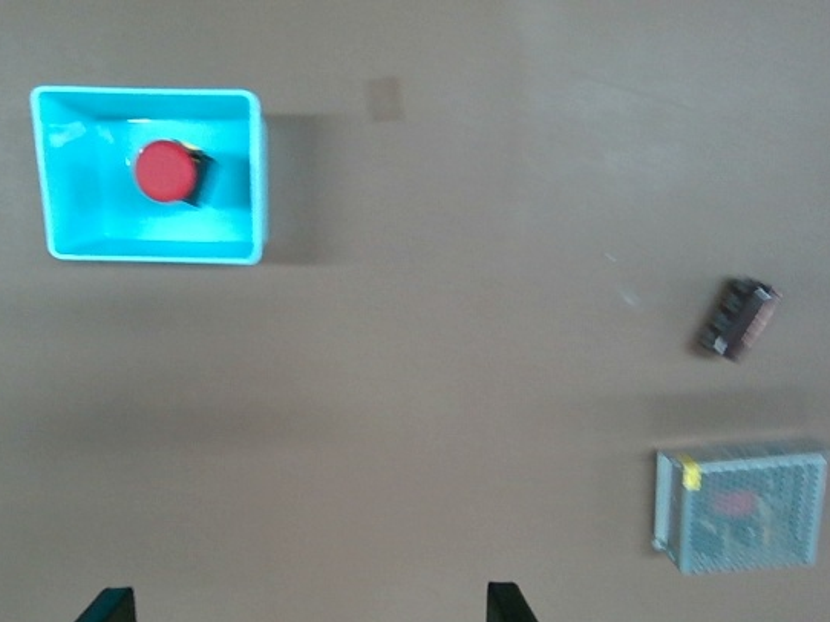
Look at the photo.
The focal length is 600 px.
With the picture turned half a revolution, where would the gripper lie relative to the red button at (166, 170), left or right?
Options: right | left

left

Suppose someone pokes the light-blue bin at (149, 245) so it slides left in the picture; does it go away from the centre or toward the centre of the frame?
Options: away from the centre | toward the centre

away from the centre

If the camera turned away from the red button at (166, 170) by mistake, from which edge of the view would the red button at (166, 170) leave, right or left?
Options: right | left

left

